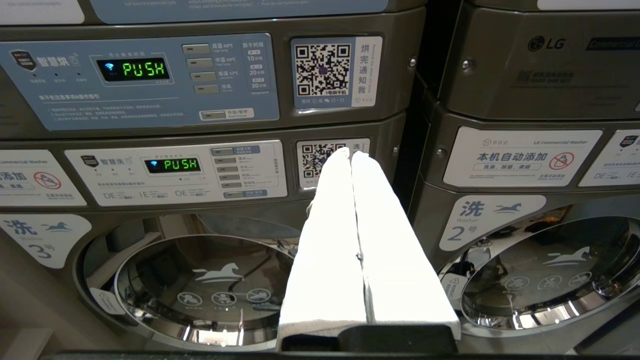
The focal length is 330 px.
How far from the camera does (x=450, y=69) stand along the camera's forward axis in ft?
1.37

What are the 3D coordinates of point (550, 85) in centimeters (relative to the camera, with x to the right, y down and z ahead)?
(27.8, -11.8, 39.2)

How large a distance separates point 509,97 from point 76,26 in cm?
48.5

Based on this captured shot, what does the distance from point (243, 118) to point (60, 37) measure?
19.3 centimetres

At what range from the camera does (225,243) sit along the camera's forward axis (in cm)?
60.8

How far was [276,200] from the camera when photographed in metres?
0.50

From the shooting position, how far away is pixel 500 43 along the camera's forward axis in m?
0.37

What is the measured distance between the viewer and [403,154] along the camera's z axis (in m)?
0.56

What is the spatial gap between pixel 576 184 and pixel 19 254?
0.97 m

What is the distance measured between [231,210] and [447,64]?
369 mm

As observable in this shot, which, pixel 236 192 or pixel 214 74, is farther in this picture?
pixel 236 192

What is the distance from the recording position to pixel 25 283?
0.66 metres

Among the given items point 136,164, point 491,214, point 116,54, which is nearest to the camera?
point 116,54

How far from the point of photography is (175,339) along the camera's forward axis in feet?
2.50

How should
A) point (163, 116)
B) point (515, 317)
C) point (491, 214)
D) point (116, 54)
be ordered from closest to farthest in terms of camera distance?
point (116, 54) → point (163, 116) → point (491, 214) → point (515, 317)

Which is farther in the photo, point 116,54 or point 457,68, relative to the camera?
point 457,68

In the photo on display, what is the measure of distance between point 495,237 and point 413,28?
0.43 meters

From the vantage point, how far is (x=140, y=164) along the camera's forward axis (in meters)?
0.44

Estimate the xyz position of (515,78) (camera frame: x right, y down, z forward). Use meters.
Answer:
(0.233, -0.125, 0.388)

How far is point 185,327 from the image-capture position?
0.77m

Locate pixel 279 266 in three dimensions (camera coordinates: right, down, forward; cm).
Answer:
(-8.2, 16.9, 65.9)

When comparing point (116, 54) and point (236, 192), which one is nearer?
point (116, 54)

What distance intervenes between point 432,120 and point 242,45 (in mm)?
287
